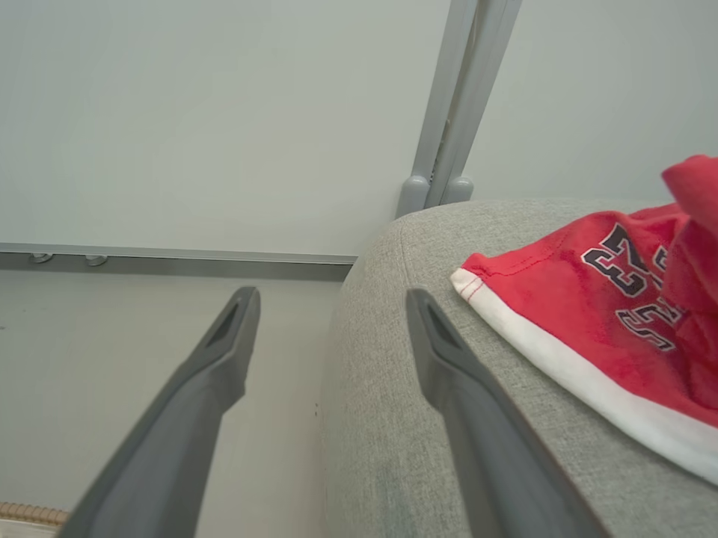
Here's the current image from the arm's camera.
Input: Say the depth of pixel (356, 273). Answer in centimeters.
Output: 31.0 centimeters, roughly.
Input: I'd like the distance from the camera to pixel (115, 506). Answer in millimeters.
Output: Around 50 millimeters.
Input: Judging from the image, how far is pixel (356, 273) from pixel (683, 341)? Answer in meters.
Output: Just about 0.203 meters.
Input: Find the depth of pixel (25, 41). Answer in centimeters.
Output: 37.6 centimeters, roughly.
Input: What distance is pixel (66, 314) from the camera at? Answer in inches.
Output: The depth is 21.8 inches.
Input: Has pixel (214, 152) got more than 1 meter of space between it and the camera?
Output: no
